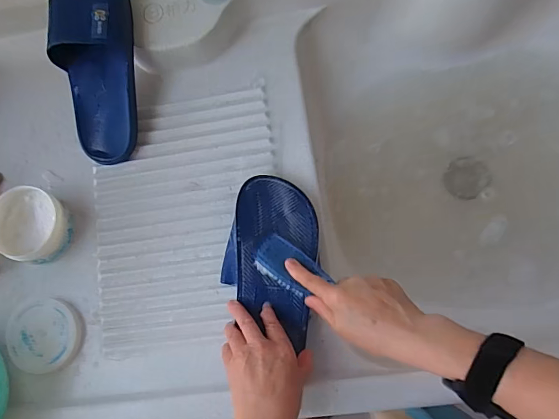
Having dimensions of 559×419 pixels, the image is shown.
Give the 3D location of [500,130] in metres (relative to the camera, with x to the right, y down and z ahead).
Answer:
(0.331, -0.116, 0.715)

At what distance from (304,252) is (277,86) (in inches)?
9.84

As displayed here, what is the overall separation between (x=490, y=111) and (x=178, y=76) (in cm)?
47.4

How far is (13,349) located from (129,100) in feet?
1.168

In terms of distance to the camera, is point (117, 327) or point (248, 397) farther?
point (117, 327)

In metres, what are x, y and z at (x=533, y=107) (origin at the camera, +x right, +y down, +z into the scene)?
(0.377, -0.149, 0.716)

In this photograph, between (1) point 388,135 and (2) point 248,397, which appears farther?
(1) point 388,135

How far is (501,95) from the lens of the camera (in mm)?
722

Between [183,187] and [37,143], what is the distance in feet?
0.758

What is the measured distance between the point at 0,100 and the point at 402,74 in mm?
602

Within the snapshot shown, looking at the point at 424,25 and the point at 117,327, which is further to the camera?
the point at 424,25

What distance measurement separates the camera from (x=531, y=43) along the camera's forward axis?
0.729m

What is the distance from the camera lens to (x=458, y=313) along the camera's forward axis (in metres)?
0.636

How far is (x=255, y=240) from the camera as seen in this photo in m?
0.504

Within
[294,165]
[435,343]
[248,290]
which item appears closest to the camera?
[435,343]

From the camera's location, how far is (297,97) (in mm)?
608

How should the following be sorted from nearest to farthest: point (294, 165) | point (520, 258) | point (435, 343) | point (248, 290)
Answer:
1. point (435, 343)
2. point (248, 290)
3. point (294, 165)
4. point (520, 258)

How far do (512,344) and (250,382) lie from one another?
22.4 cm

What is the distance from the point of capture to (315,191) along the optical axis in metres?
0.566

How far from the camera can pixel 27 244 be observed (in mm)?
517

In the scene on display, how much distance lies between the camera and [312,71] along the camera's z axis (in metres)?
0.668

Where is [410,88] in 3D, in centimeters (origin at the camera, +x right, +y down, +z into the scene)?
(19.4, -18.1, 70.2)

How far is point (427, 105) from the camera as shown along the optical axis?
70.8cm
